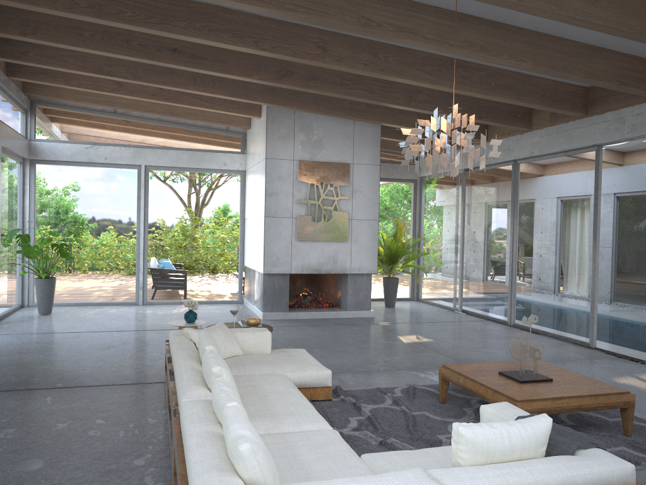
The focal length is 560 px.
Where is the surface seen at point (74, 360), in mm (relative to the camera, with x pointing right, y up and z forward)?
(-2755, -1313, 6209)

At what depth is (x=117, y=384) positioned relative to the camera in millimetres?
5329

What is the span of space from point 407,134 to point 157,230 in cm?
788

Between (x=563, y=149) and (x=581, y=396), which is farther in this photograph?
(x=563, y=149)

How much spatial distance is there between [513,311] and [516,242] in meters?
1.14

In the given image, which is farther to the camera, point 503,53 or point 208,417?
point 503,53

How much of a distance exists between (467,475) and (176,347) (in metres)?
2.94

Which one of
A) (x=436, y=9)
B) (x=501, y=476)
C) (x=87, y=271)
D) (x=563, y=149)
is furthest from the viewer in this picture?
(x=87, y=271)

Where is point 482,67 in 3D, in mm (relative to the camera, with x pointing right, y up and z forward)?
(2014, 2205, 7045)

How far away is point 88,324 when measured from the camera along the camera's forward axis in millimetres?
8469

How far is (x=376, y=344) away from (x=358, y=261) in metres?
2.52

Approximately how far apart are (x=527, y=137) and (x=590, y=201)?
5.20 feet

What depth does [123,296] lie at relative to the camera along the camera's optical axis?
10713mm

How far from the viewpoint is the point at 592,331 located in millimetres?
7587

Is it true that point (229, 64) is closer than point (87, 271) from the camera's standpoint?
Yes

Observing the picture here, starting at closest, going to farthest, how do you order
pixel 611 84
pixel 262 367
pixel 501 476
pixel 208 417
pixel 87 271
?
pixel 501 476, pixel 208 417, pixel 262 367, pixel 611 84, pixel 87 271

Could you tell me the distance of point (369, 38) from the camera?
6580 millimetres

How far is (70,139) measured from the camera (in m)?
10.4

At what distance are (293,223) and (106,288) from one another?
13.1ft

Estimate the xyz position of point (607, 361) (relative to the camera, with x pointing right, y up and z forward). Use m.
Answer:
(3.46, -1.44, 6.79)

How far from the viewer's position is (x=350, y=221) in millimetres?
9724

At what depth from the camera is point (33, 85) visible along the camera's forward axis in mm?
9650

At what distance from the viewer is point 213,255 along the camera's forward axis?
11183 millimetres
